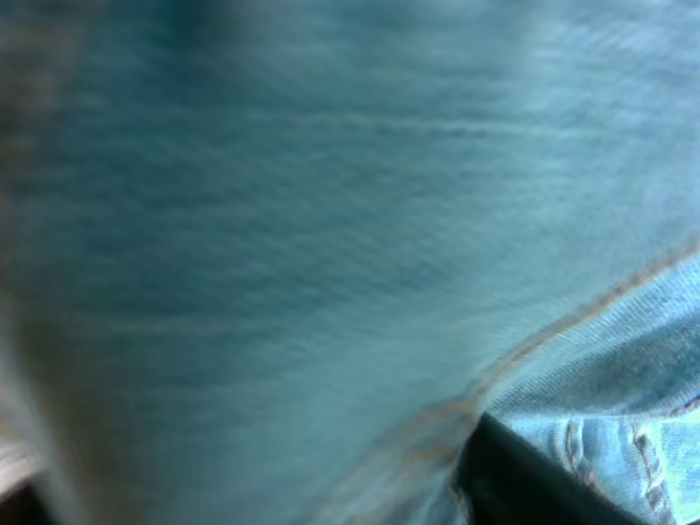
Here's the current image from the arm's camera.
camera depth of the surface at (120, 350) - 0.08m.
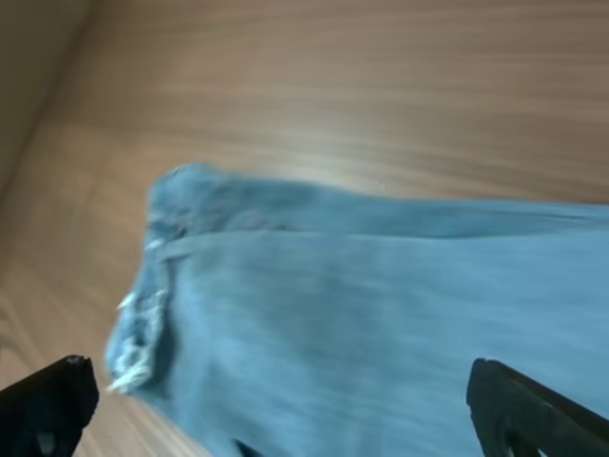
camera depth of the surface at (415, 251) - 0.29m.
